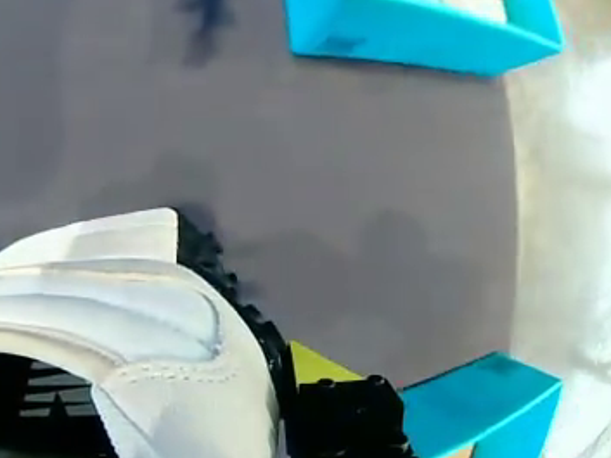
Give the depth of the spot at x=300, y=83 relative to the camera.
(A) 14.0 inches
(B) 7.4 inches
(A) 14.0 inches
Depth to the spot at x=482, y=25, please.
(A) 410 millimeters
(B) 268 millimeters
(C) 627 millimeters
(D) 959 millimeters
(B) 268 millimeters
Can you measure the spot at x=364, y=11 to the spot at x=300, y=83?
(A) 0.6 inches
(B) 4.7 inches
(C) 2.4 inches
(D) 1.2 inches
(B) 4.7 inches
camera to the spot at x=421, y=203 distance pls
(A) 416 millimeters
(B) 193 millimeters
(A) 416 millimeters
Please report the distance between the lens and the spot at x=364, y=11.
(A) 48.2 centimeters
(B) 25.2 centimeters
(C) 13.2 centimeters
(B) 25.2 centimeters
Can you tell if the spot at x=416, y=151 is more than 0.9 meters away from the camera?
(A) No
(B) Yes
(A) No
